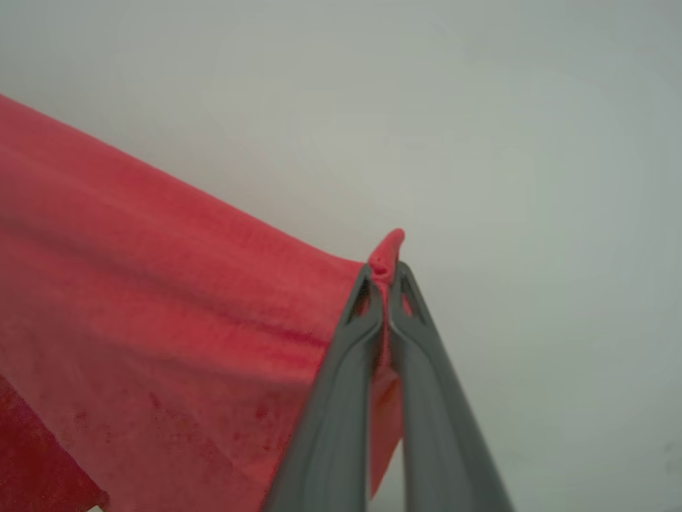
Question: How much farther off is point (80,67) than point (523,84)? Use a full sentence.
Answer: From the camera, point (80,67) is more distant than point (523,84) by 3in.

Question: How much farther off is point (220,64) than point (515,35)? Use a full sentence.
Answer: From the camera, point (220,64) is more distant than point (515,35) by 2in.

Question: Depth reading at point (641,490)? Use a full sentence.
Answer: Point (641,490) has a depth from the camera of 13in.

